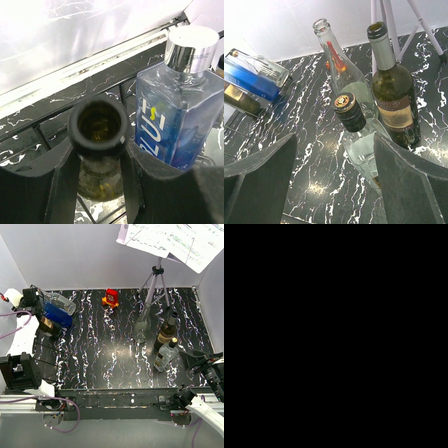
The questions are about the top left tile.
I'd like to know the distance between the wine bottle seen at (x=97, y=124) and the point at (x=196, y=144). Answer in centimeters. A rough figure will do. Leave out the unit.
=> 13
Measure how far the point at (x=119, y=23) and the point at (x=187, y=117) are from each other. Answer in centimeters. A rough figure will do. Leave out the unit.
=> 28
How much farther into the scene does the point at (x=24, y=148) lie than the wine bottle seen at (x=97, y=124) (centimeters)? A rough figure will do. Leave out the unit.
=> 20
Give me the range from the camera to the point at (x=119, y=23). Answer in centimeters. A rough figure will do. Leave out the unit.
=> 35
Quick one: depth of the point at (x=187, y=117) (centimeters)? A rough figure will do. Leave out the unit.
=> 14
